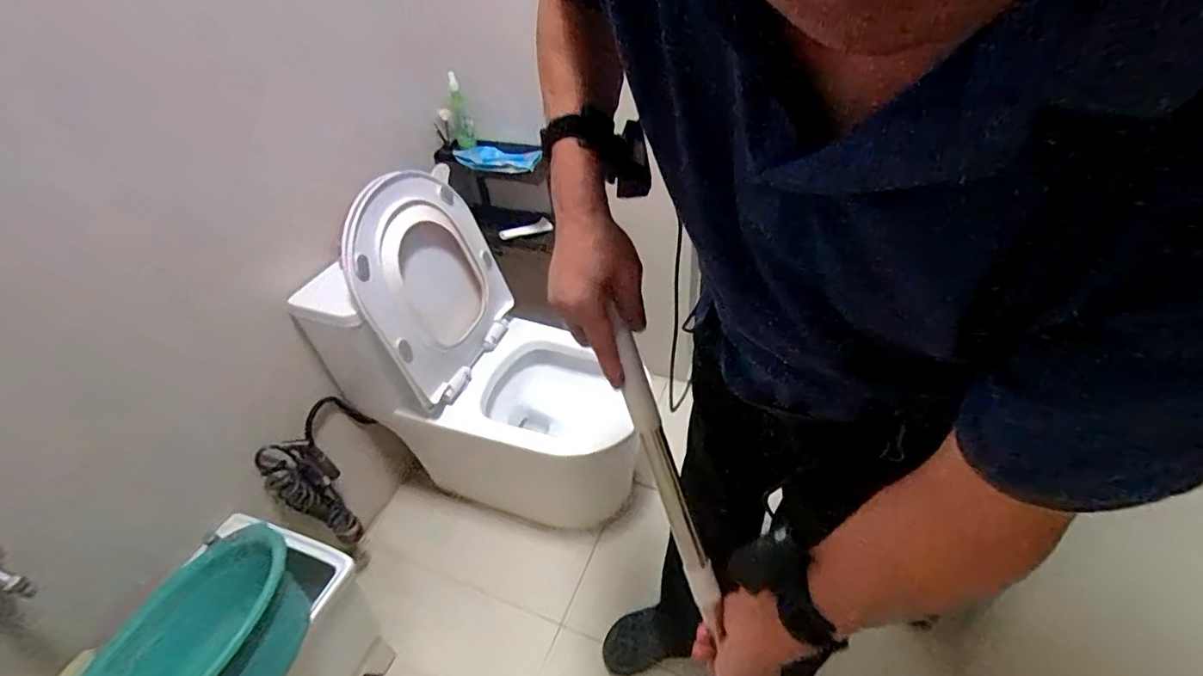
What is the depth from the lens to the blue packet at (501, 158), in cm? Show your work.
Opposite edges: (451, 153), (539, 162)
Physical size across the view: about 21.7 cm
Size in the image = sqrt((539 - 451)^2 + (162 - 153)^2) = 88 px
Focal length: about 540 px
Distance from the camera = focal length * physical size / size in the image = 540 * 21.7 / 88 = 133.2 cm
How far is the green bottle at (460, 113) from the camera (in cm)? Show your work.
Opposite edges: (453, 71), (464, 148)
Physical size across the view: about 19.7 cm
Size in the image = sqrt((464 - 453)^2 + (148 - 71)^2) = 78 px
Distance from the camera = focal length * physical size / size in the image = 540 * 19.7 / 78 = 136.4 cm
